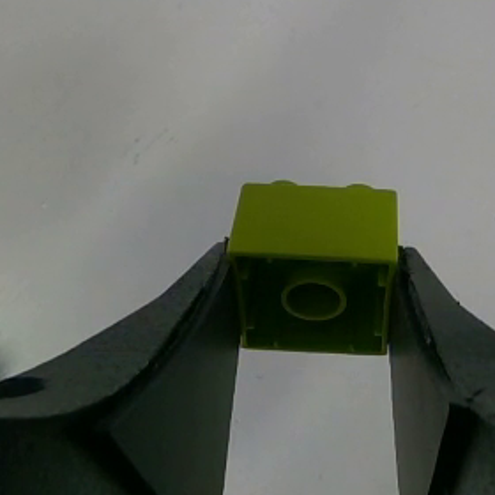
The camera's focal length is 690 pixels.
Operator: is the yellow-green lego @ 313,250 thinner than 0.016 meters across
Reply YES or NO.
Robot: NO
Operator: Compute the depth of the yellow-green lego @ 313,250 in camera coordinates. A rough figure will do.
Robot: around 13 centimeters
